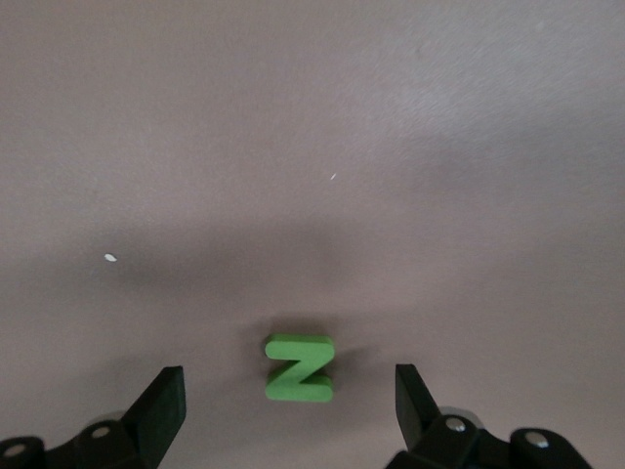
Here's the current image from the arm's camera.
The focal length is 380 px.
fingertips to the green letter - 0.6 inches
